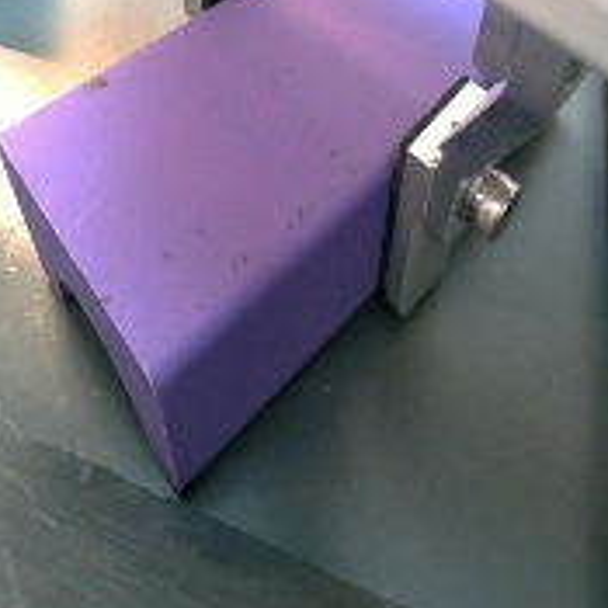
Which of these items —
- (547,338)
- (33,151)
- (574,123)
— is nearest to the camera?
(33,151)

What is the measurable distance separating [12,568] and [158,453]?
38 millimetres

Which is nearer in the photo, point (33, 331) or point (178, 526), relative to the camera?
point (178, 526)

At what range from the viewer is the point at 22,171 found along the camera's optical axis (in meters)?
0.111

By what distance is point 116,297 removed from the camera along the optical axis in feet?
0.319

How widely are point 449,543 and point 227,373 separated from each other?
5.3 centimetres

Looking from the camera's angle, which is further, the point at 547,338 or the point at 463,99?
the point at 547,338

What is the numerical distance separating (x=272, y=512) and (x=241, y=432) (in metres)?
0.015

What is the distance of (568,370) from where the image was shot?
0.133 metres

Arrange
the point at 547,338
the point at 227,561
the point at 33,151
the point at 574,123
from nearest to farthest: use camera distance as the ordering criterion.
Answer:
1. the point at 227,561
2. the point at 33,151
3. the point at 547,338
4. the point at 574,123

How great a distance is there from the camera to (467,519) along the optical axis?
0.380 feet

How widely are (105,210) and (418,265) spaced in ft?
0.232

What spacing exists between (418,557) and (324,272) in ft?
0.157

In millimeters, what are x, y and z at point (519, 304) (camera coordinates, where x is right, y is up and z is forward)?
(56, 0, 141)

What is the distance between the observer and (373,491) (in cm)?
11.7

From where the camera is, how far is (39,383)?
0.123 m

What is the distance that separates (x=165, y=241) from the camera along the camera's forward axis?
0.103 m

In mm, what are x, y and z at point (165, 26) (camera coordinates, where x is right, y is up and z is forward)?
(-48, 72, 183)

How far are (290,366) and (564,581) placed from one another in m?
0.065

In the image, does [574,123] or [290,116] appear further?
[574,123]

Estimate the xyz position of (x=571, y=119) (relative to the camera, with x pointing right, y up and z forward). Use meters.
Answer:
(0.086, 0.045, 0.174)

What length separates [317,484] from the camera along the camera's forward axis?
4.61 inches

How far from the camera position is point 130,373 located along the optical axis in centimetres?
10.3
